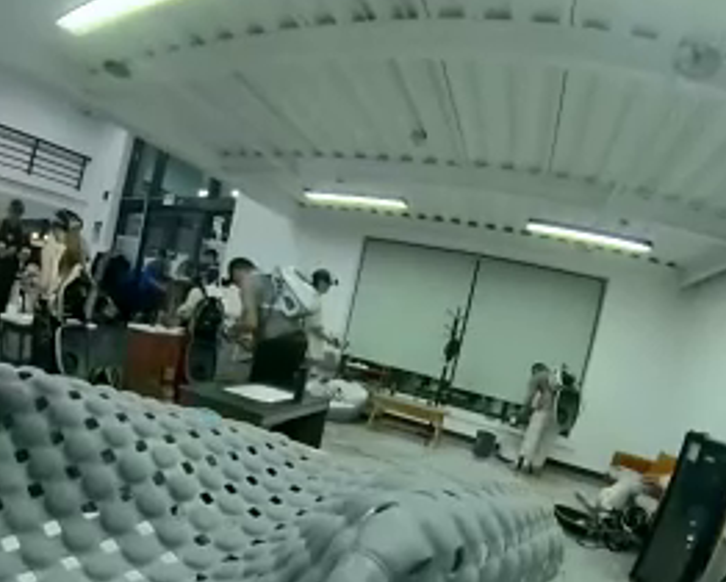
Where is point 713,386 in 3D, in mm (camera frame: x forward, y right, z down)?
(3069, 3173, 686)

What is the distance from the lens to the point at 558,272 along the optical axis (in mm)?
4527

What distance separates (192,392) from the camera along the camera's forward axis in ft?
5.642

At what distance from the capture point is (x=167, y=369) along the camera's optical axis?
12.505 feet

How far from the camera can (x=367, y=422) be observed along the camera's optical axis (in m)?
4.869

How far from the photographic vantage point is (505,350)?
4603mm

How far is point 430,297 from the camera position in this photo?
4.856m

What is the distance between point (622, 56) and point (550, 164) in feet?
5.410

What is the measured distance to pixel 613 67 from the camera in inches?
67.15

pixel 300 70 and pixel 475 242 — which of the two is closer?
pixel 300 70

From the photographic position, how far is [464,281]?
15.676ft

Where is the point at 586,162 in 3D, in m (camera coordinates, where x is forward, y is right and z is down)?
(3.046, 1.687, -1.039)

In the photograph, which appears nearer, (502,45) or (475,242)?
(502,45)

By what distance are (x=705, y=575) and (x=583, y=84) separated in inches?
121.87

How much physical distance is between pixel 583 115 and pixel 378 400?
3635 mm

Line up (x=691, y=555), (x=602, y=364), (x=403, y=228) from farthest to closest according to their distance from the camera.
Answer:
(x=403, y=228)
(x=602, y=364)
(x=691, y=555)

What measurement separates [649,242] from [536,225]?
39.36 inches

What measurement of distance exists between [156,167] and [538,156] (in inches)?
191.50

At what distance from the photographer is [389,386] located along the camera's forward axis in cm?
489.9

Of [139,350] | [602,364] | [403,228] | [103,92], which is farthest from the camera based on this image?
[403,228]

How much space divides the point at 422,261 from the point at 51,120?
5876 mm

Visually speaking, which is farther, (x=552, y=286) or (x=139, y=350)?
(x=552, y=286)

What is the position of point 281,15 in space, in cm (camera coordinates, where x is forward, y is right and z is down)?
(221.1, -43.2, -156.7)
